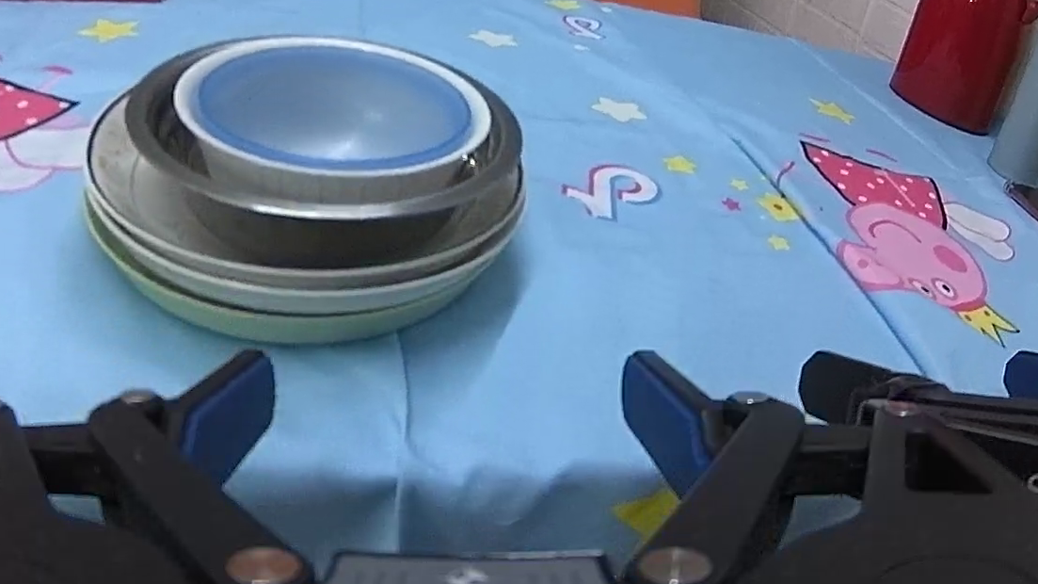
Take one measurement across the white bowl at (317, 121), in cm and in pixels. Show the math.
True size: about 11.1 cm
Edge pixels: (177, 112), (490, 129)
Size in pixels = sqrt((490 - 177)^2 + (129 - 112)^2) = 313 px
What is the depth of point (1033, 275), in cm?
37.6
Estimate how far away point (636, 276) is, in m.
0.304
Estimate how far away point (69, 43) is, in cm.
41.5
